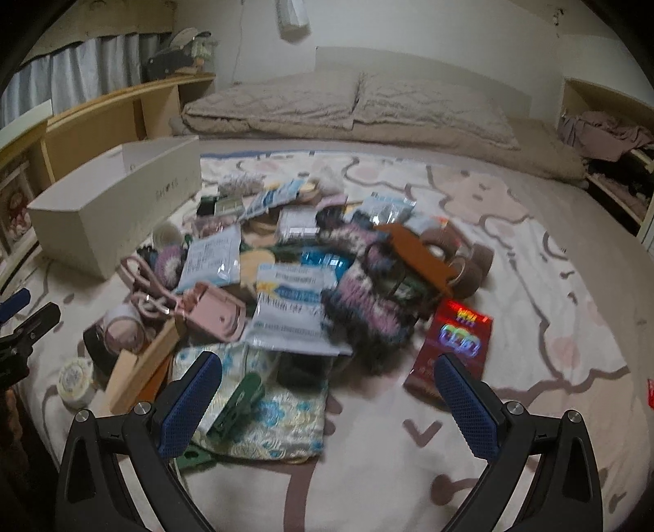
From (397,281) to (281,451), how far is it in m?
0.159

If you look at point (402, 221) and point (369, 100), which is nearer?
point (402, 221)

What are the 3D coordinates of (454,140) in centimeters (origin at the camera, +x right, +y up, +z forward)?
(45.7, 51.5, 73.6)

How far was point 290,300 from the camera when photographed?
0.185m

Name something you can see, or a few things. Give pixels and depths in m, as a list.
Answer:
- brocade pouch (262, 403): 0.145 m

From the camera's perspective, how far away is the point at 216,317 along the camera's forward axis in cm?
18.1

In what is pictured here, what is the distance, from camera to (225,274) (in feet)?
0.703

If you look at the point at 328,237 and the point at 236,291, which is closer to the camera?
the point at 236,291

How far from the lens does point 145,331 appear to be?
182 millimetres

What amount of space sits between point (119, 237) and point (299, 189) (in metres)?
0.267

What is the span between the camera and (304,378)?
0.161 m

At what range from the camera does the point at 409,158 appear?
656 millimetres

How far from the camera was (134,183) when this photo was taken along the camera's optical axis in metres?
0.262

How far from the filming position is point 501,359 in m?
0.182

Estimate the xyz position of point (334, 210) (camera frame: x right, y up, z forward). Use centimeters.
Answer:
(0.5, 6.8, 23.5)

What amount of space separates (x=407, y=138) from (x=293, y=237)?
29.70 inches

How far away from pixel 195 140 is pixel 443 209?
18.73 inches

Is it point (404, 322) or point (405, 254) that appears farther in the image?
point (405, 254)
